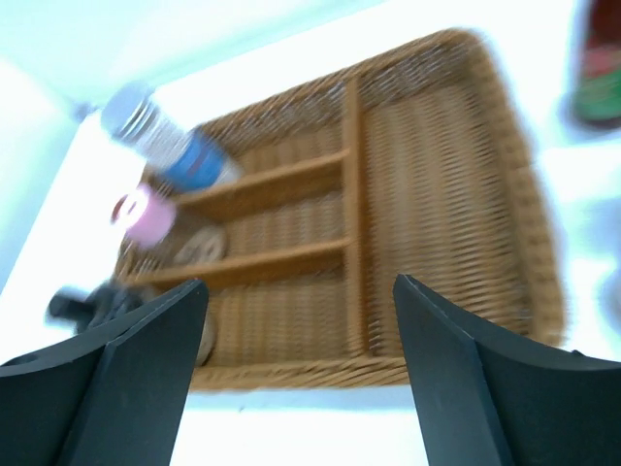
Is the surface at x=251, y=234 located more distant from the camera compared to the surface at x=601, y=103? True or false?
true
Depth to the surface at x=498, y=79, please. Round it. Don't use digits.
twenty-nine centimetres
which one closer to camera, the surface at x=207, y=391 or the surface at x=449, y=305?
the surface at x=449, y=305
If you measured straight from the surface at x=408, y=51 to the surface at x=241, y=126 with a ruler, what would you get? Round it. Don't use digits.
twenty centimetres
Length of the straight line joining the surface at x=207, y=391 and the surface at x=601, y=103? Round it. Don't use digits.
thirty-six centimetres
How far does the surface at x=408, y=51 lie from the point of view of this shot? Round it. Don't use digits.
thirty-five centimetres
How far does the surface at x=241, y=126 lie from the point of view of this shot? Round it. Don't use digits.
forty-three centimetres
